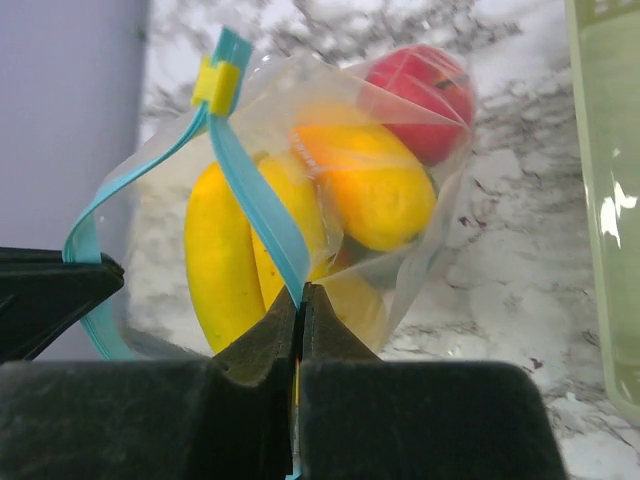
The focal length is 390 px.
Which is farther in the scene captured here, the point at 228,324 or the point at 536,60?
the point at 536,60

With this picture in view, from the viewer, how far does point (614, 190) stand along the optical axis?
301mm

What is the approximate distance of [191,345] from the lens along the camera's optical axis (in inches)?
22.08

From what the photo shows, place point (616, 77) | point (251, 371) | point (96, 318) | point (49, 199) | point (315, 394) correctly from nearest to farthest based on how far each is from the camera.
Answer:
point (315, 394) → point (251, 371) → point (96, 318) → point (616, 77) → point (49, 199)

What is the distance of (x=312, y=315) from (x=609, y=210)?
303 millimetres

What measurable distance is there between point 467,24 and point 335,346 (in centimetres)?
38.1

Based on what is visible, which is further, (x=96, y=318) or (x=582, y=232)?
(x=582, y=232)

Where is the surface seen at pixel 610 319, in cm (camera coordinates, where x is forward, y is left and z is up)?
(30.0, -22.3, -5.9)

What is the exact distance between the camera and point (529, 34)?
0.335 meters

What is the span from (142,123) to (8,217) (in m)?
0.234

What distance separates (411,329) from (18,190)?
56.4 centimetres

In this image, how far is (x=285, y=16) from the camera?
477 mm

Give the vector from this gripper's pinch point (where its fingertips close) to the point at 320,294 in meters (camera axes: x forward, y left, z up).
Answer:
(-0.020, -0.005, 0.003)

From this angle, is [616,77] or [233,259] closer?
[233,259]

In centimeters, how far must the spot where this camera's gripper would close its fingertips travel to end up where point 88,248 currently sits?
9.4

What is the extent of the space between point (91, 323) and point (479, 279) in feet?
0.998

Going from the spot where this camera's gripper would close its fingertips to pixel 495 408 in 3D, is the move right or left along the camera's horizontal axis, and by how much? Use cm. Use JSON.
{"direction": "right", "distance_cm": 1.9}

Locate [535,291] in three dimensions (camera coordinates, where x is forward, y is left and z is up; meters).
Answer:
(0.329, -0.180, -0.041)

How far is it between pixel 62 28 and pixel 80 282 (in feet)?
1.991

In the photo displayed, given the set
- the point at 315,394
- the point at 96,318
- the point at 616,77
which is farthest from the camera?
the point at 616,77

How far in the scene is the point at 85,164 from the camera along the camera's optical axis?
24.30 inches

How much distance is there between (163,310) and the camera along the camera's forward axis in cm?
59.5

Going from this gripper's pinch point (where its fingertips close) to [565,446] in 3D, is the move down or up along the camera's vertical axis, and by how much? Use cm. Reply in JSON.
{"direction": "down", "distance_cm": 14.7}

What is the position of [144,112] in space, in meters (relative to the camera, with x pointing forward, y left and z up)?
(0.630, 0.289, 0.211)

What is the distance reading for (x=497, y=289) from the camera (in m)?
0.346

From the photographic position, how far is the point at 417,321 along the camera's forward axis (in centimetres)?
38.4

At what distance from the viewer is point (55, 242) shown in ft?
1.940
